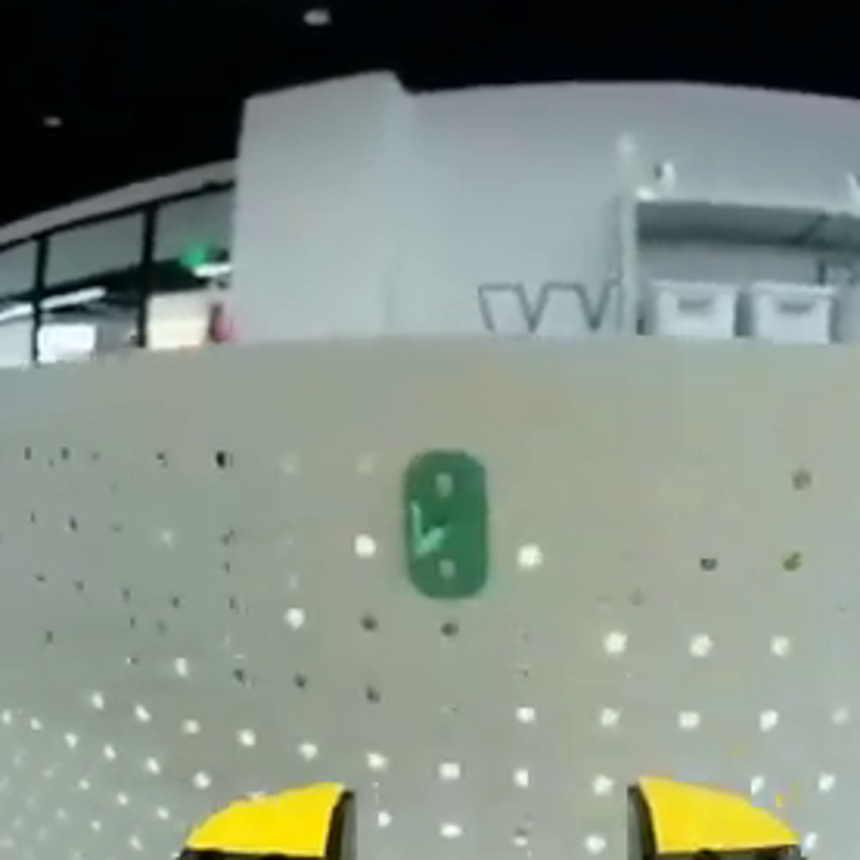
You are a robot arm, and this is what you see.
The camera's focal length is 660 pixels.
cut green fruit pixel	Not in frame.
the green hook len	1.8 inches.
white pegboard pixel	572,709
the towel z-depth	Not in this picture.
